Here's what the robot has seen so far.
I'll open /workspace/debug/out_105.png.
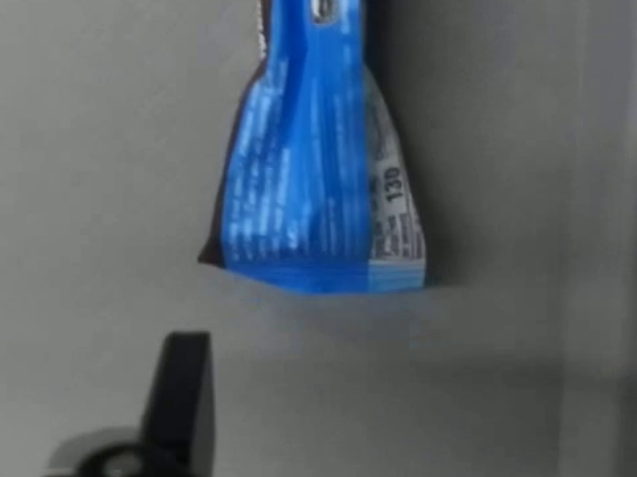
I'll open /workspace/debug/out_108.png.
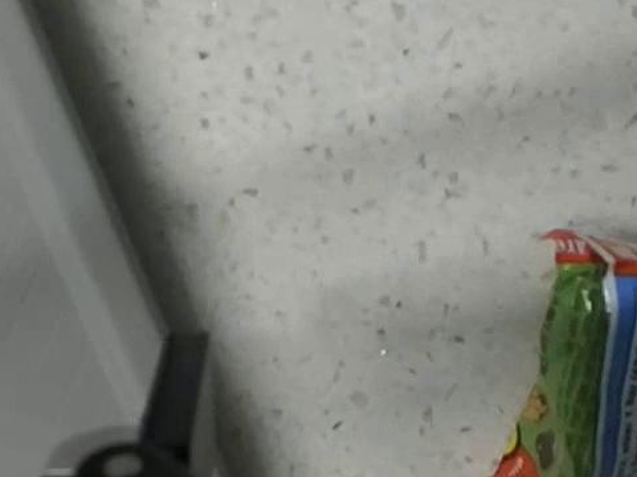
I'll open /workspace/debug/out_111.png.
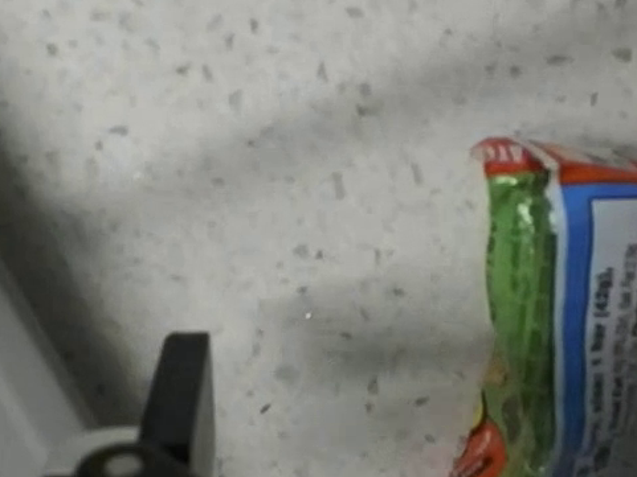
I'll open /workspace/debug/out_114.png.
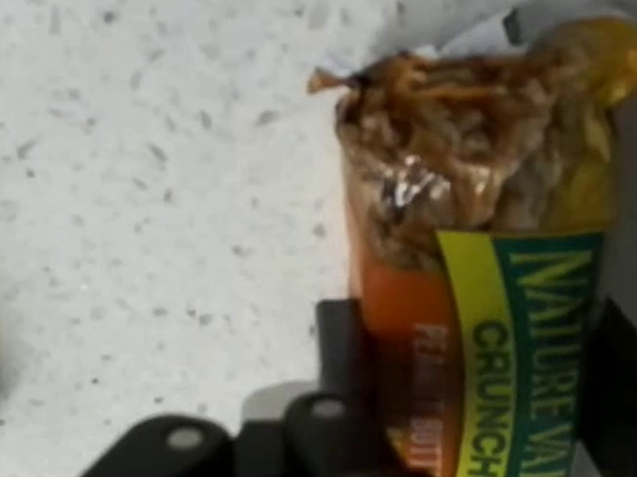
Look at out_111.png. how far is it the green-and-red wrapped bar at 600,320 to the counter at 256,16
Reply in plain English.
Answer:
The distance from the green-and-red wrapped bar at 600,320 to the counter at 256,16 is 3.0 in.
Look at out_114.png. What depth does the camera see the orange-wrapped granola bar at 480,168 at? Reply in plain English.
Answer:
Judging by eye, the orange-wrapped granola bar at 480,168 is 5.4 in from the camera.
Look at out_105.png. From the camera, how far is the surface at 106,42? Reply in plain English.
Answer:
The z-distance from the camera to the surface at 106,42 is 9.4 in.
